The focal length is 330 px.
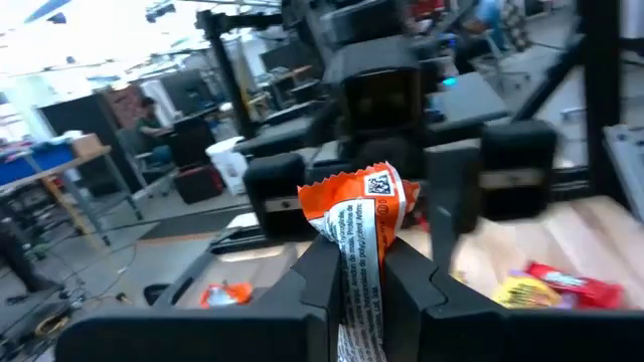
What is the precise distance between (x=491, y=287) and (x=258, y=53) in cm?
390.2

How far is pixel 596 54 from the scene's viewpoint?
0.413 metres

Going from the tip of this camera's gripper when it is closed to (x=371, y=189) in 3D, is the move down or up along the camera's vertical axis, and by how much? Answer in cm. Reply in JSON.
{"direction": "up", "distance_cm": 1.7}

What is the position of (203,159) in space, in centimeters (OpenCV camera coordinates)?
(-159.5, -32.3, 428.9)

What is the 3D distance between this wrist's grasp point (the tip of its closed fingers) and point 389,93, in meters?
0.112

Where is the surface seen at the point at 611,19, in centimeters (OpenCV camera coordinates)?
(34.7, -19.9, 39.2)

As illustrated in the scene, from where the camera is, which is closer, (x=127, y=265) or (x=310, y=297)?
(x=310, y=297)

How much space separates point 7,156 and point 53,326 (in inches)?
70.46

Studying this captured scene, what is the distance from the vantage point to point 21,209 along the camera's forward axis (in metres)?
3.503

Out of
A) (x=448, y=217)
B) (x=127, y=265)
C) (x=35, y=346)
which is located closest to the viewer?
(x=448, y=217)

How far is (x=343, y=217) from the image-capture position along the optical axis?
89 millimetres

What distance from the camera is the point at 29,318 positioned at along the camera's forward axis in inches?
100.59

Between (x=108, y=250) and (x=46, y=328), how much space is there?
1.252 metres

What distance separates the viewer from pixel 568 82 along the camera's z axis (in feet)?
1.451

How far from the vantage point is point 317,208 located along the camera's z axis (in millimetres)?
97

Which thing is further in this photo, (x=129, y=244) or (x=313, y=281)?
(x=129, y=244)

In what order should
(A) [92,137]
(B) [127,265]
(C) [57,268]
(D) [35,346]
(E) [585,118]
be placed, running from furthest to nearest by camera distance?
(A) [92,137] → (C) [57,268] → (B) [127,265] → (D) [35,346] → (E) [585,118]

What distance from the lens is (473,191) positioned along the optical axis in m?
0.178

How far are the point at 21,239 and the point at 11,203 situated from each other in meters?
0.560

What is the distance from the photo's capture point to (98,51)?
4.539 m

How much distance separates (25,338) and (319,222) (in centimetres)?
333.5

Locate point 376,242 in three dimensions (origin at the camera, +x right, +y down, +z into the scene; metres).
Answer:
(0.014, 0.016, 0.088)

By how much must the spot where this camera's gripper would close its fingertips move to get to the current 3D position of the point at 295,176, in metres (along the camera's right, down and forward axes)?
(-0.028, -0.024, 0.093)

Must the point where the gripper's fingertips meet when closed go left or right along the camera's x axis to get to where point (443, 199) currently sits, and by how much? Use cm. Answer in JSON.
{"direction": "right", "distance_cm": 5.0}

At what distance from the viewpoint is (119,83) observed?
470.4 cm

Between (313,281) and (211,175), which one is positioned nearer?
(313,281)

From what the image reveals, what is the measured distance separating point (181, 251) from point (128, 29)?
3.538 meters
